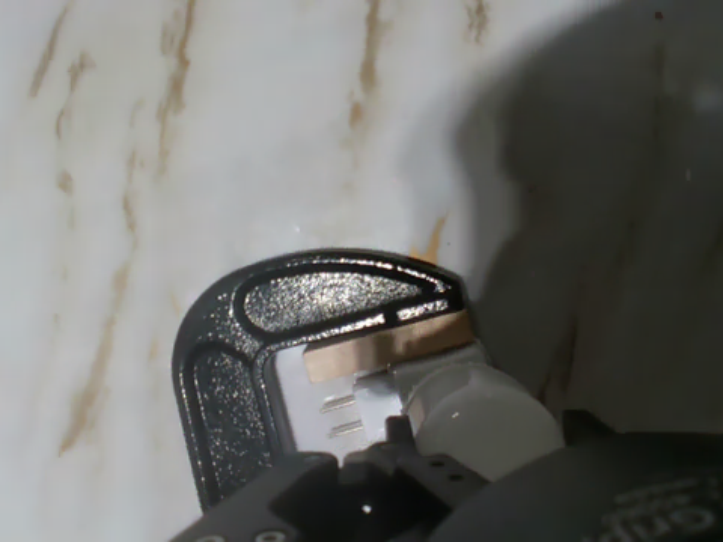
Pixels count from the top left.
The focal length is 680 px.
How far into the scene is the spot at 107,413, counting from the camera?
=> 33cm.
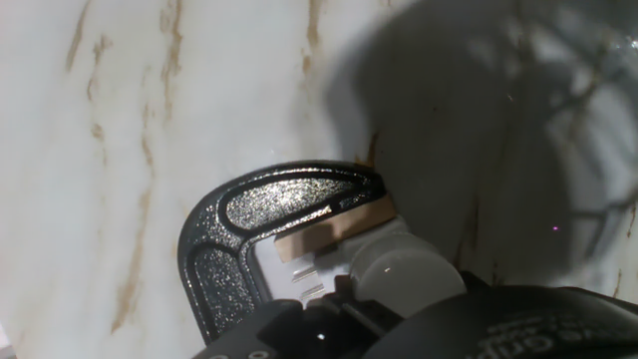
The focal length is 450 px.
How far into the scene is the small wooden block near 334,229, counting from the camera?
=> 27cm.
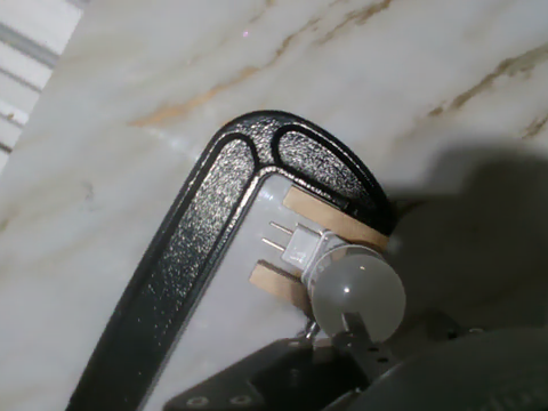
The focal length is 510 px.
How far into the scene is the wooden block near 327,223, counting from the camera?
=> 34cm.
